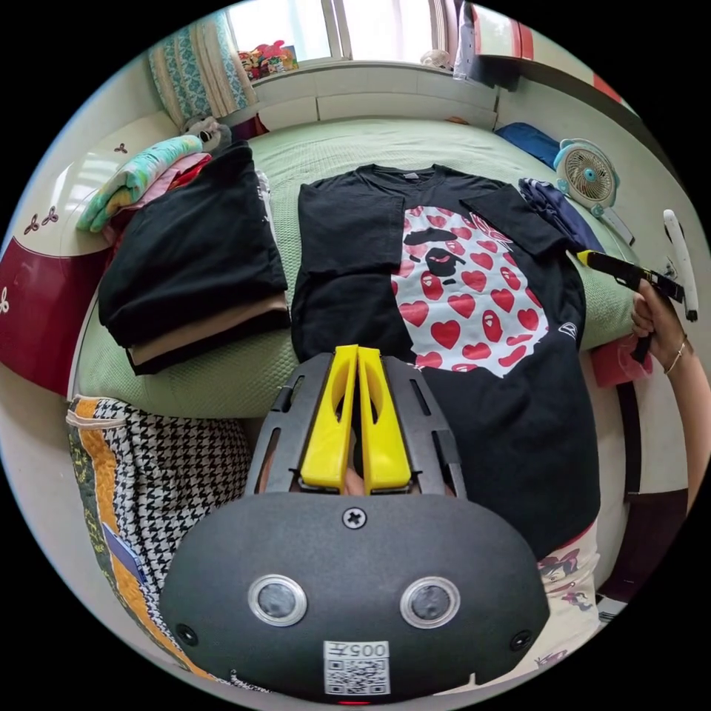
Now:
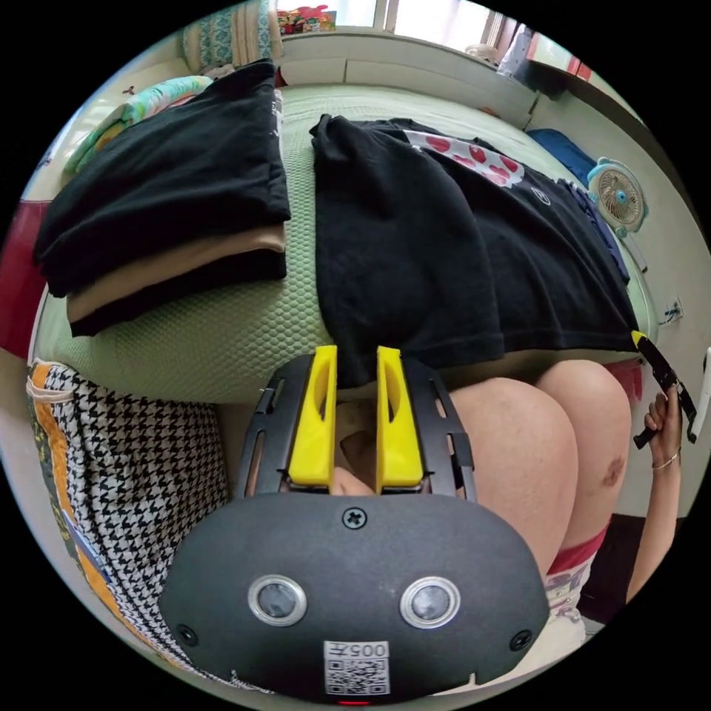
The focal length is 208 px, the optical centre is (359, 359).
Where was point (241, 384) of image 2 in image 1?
[268, 401]
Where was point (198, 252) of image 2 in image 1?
[231, 316]
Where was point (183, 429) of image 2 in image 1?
[220, 449]
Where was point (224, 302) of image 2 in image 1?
[252, 346]
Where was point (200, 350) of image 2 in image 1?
[238, 380]
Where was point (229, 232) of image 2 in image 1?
[250, 302]
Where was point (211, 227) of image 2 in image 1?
[237, 300]
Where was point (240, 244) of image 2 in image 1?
[258, 309]
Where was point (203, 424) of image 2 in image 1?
[236, 445]
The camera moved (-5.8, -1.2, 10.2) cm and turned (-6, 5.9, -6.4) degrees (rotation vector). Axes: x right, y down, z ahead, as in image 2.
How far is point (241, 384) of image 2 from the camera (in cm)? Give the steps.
In image 1: (268, 401)
Lens distortion: too large to triangulate
Estimated depth ≈ 23.8 cm
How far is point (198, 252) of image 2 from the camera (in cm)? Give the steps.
In image 1: (231, 316)
Lens distortion: too large to triangulate
Estimated depth ≈ 15.4 cm
